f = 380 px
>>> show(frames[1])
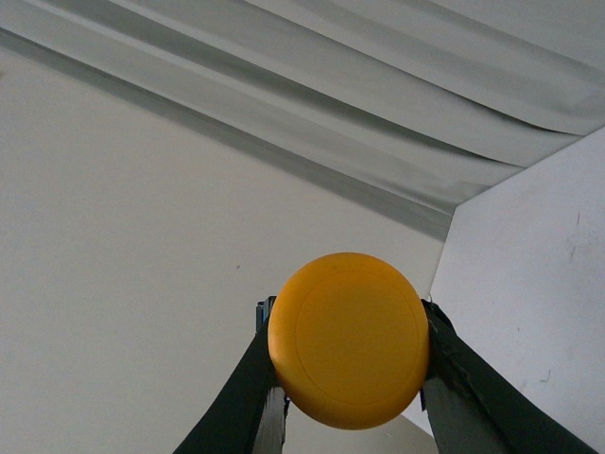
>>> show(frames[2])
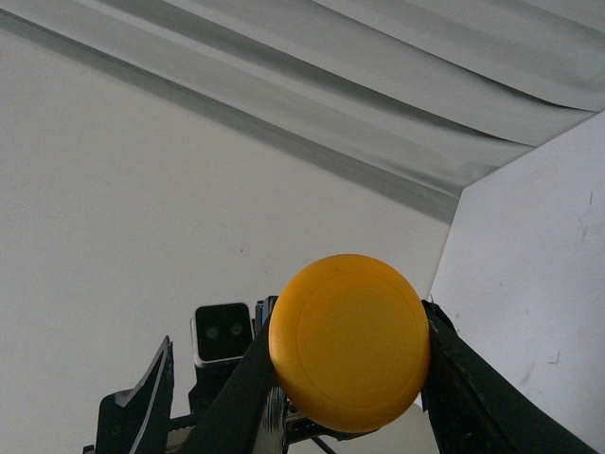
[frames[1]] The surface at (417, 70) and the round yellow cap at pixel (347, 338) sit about 0.491 metres from each other.
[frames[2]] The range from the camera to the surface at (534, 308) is 0.502 metres.
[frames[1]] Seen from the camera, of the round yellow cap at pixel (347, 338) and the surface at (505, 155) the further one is the surface at (505, 155).
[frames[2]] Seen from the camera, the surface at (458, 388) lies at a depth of 0.073 metres.
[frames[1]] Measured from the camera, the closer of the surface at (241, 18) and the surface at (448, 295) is the surface at (241, 18).
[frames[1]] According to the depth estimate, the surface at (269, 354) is 0.079 metres from the camera.
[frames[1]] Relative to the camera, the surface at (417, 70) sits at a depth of 0.489 metres.
